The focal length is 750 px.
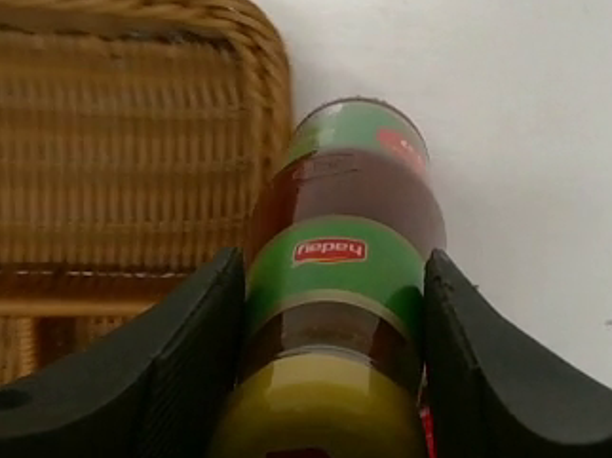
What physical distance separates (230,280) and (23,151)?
0.243m

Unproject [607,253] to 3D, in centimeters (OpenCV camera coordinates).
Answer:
(15.2, 1.3, 36.6)

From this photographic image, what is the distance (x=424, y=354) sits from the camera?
13.0cm

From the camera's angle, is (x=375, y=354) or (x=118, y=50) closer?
(x=375, y=354)

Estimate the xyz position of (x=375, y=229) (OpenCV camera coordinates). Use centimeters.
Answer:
(1.4, 0.0, 15.1)

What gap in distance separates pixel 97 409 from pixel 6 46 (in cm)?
29.0

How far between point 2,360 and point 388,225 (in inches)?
10.57

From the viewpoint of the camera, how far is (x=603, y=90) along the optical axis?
34.5 centimetres

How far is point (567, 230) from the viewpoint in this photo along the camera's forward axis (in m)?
0.362

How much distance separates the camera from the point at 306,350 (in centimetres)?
11.3

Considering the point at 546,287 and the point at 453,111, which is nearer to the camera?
the point at 453,111

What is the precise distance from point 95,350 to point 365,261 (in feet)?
0.184

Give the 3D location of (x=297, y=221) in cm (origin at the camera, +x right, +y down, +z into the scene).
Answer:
(-0.2, -0.2, 15.6)

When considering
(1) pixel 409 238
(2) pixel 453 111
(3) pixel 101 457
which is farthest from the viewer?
(2) pixel 453 111

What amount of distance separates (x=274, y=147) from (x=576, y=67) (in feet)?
0.519

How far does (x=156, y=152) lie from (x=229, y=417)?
0.800 ft

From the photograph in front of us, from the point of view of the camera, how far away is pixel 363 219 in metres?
0.154

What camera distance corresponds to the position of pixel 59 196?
34.4 centimetres

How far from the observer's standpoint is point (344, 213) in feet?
0.507

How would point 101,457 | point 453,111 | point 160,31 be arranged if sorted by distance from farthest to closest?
point 453,111 → point 160,31 → point 101,457

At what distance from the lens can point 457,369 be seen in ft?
0.286

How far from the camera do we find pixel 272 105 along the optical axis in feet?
0.928

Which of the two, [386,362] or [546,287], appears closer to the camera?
[386,362]
